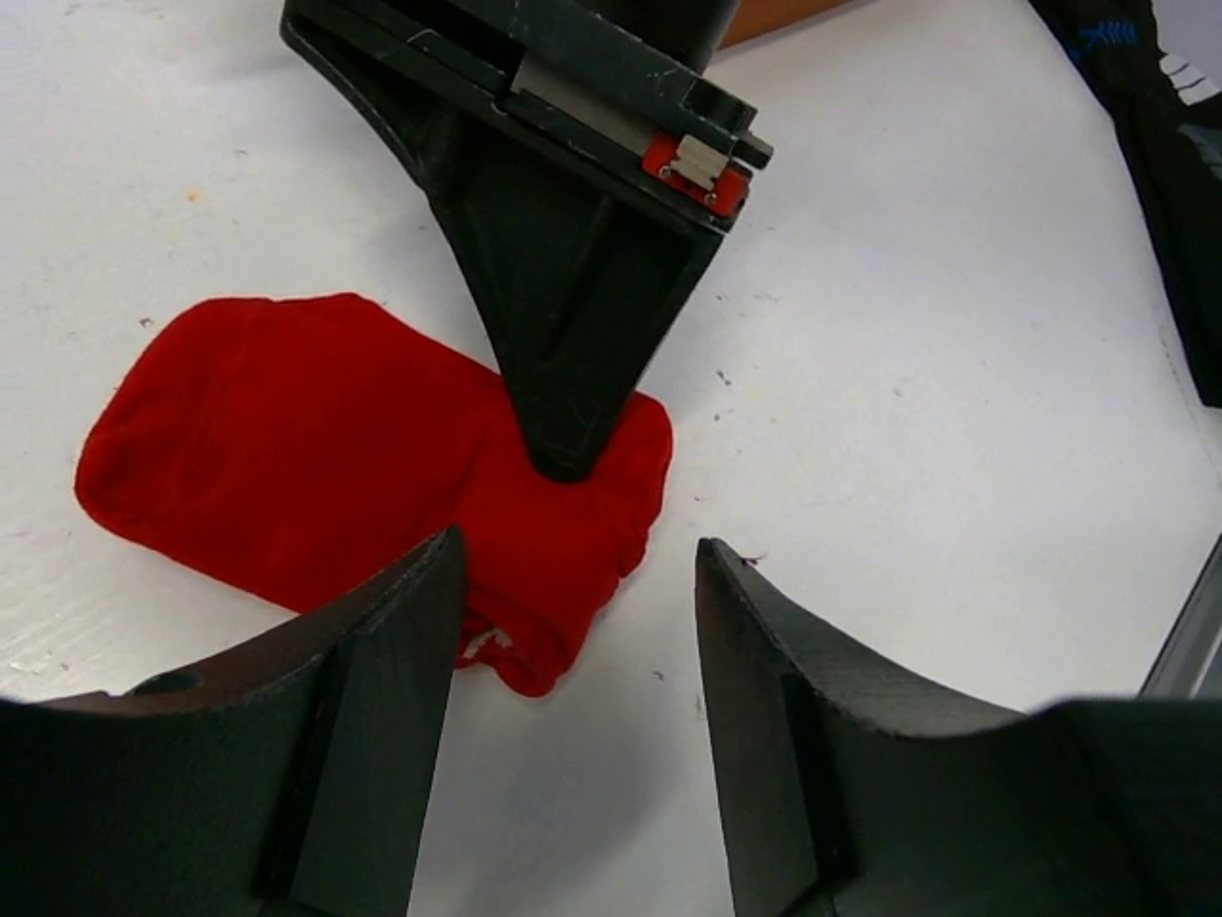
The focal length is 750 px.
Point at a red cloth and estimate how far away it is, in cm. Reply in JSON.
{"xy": [281, 447], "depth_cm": 18.4}
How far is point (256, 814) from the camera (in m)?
0.064
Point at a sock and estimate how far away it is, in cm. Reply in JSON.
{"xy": [1159, 100], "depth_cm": 43.5}
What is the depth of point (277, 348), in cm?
19.2
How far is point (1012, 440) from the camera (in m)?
0.295
